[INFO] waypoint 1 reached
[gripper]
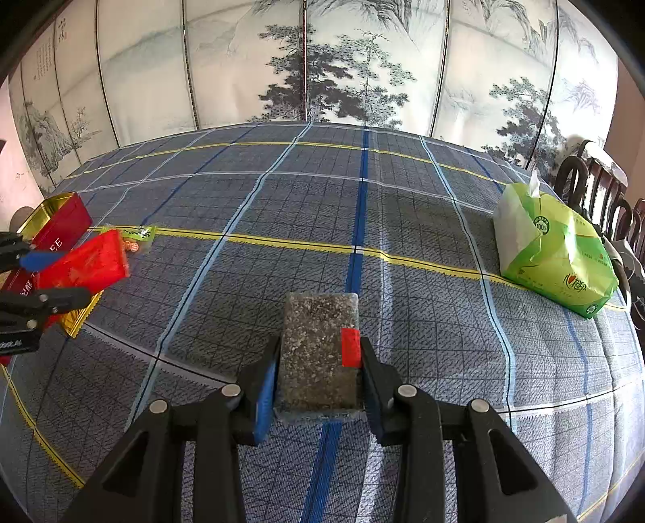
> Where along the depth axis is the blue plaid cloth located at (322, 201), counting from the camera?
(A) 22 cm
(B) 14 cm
(A)
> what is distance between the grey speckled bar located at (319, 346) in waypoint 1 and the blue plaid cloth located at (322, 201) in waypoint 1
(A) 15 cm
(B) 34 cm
(A)
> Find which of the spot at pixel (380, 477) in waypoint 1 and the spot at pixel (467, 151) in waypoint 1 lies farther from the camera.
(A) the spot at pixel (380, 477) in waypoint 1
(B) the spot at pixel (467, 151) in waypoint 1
(B)
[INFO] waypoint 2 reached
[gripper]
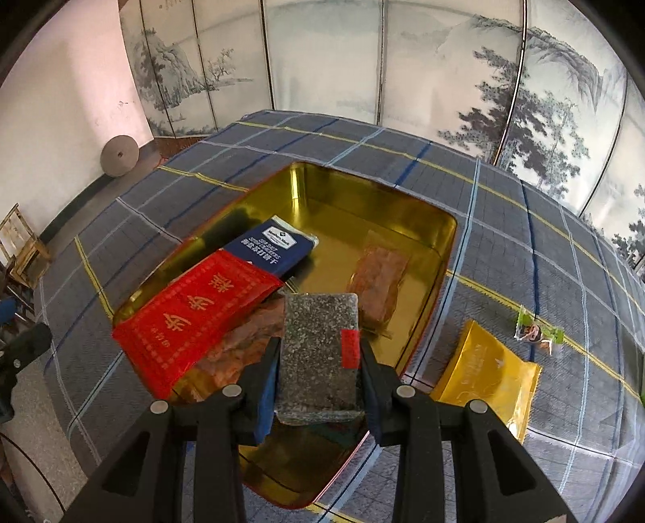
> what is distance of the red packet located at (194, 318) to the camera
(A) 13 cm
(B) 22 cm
(A)
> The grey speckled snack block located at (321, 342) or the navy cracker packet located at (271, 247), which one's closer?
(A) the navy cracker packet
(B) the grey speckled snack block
(B)
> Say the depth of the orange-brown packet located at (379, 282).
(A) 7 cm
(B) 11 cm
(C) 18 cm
(C)
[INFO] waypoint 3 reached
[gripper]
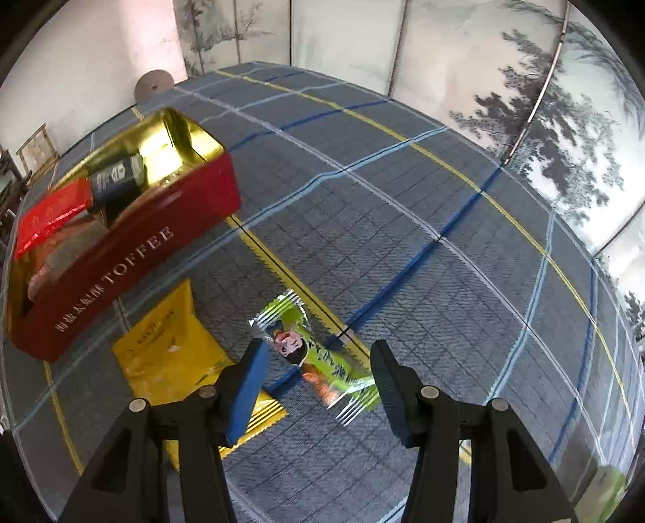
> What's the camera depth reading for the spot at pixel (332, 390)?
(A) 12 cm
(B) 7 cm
(A)
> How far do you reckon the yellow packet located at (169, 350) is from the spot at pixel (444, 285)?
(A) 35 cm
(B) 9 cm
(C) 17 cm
(C)
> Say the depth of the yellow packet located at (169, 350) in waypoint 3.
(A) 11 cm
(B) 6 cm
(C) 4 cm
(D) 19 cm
(A)
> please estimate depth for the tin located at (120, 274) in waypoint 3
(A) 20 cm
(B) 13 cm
(B)
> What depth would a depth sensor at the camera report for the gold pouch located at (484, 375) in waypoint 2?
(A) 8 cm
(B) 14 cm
(B)
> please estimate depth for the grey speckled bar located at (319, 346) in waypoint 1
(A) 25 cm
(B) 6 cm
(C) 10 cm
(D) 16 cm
(C)
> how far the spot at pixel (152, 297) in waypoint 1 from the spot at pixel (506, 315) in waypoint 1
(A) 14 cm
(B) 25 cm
(B)
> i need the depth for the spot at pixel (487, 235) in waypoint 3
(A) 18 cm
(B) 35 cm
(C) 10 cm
(A)
